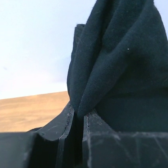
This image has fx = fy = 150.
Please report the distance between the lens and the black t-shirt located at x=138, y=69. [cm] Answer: 15.5 centimeters
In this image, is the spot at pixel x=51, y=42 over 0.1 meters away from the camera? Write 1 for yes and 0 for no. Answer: 1
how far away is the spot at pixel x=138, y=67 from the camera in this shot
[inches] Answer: 6.0 inches
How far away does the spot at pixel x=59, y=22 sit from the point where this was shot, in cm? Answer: 24.4 centimeters
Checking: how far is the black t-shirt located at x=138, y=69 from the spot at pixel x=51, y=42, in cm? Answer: 18.5 centimeters
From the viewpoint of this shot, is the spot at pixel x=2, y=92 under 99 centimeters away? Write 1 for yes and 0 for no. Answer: 1
